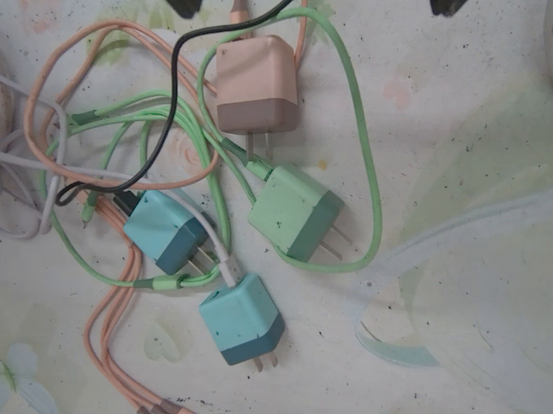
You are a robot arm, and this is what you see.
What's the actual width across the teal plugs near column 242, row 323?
Looks like 4.5 cm.
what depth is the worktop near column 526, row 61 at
About 17.7 cm from the camera.
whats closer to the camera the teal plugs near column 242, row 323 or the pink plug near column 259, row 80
The pink plug is nearer the lens.
